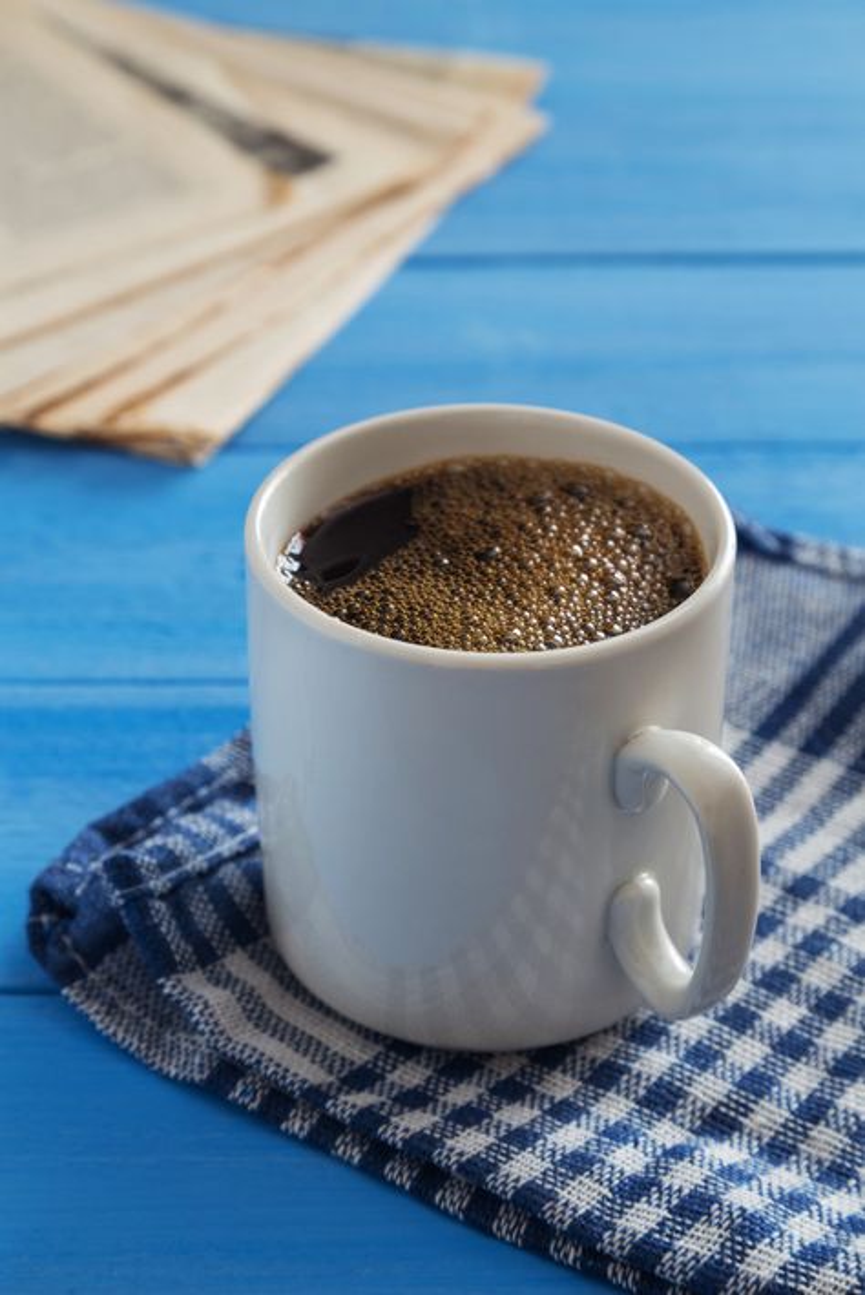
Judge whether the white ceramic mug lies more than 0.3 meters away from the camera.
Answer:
Yes
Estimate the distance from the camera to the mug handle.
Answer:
I'd estimate 0.453 meters.
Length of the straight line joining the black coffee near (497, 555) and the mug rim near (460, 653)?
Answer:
0.054 meters or so.
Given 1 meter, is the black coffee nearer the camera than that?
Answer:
Yes
